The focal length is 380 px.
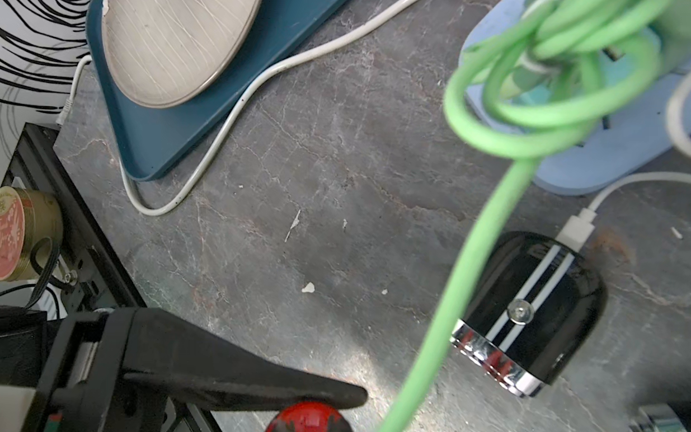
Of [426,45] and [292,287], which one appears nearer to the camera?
[426,45]

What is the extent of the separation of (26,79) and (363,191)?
460 millimetres

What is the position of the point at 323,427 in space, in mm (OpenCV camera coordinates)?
(-7, 53, 100)

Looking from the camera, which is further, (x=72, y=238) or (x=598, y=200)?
(x=72, y=238)

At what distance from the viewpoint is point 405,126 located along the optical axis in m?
0.246

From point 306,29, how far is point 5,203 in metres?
0.378

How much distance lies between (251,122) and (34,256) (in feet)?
0.920

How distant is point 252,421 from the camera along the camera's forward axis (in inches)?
10.96

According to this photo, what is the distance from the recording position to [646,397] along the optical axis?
190 millimetres

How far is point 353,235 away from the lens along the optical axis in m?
0.255

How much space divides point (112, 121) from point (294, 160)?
0.685 ft

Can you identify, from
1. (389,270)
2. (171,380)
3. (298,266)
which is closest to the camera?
(171,380)

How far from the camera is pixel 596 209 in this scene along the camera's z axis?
0.204m

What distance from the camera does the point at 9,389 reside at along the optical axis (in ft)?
0.200

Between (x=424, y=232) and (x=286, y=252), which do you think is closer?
(x=424, y=232)

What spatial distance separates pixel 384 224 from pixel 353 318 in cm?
6.2

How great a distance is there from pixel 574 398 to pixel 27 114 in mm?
617

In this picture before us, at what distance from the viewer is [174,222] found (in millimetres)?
327

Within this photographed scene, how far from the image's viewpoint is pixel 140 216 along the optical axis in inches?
13.68

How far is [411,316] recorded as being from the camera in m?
0.235

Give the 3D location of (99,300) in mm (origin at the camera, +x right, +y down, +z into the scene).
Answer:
(-243, 78, 347)

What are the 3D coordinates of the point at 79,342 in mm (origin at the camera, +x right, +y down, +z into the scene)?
(-91, 40, 118)

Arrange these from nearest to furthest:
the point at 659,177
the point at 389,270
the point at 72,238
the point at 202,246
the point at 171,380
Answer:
1. the point at 171,380
2. the point at 659,177
3. the point at 389,270
4. the point at 202,246
5. the point at 72,238
